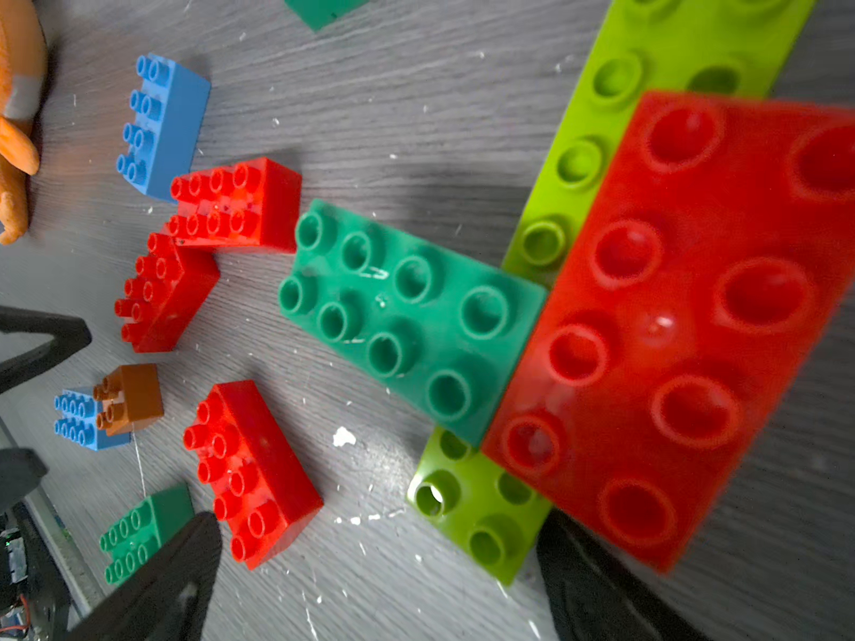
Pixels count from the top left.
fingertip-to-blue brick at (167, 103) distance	21 cm
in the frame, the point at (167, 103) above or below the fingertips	above
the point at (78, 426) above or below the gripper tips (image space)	above
